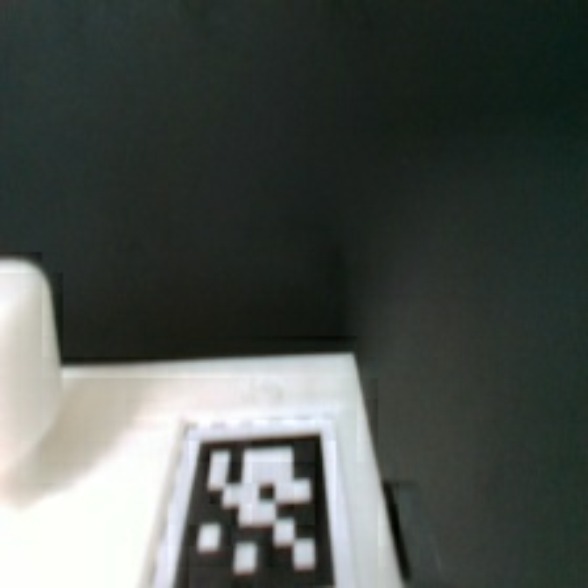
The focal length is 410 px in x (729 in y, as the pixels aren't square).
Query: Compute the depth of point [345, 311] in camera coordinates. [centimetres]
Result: The range from the camera to point [345, 311] is 9.8 centimetres.
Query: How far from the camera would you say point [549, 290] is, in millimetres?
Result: The depth of point [549, 290] is 101 millimetres.
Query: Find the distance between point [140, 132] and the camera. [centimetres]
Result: From where the picture was taken, point [140, 132] is about 8.6 centimetres away.
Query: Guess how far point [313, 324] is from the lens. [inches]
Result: Measured from the camera, point [313, 324] is 3.8 inches away.
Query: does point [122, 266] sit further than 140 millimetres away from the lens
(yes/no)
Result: no
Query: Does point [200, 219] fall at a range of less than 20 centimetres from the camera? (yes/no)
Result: yes
